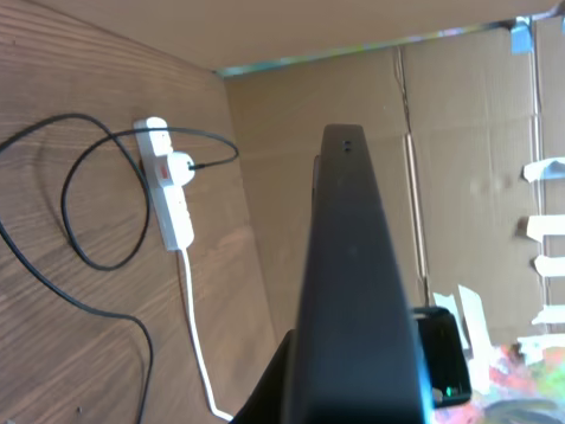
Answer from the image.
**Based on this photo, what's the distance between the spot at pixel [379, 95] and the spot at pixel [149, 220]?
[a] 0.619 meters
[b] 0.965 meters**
[a]

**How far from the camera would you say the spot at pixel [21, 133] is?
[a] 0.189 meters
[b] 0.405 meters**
[b]

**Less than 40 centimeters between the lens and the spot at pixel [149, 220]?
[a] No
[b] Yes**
[a]

